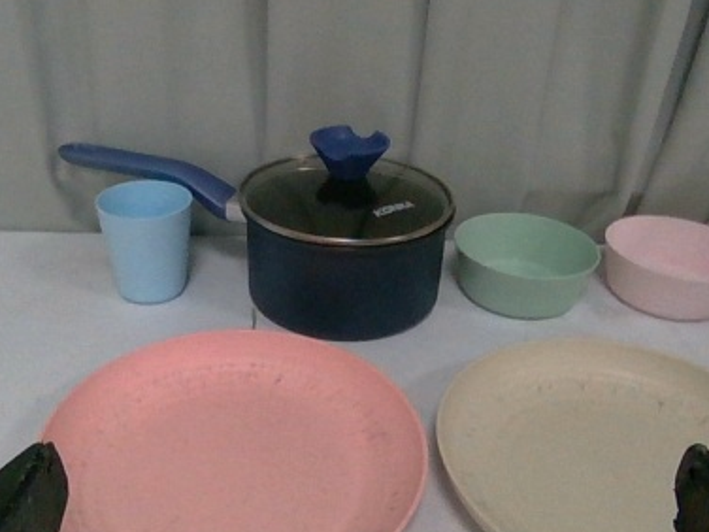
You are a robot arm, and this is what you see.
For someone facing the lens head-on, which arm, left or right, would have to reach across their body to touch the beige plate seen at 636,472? right
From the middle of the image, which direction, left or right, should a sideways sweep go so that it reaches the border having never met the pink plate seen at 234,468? right
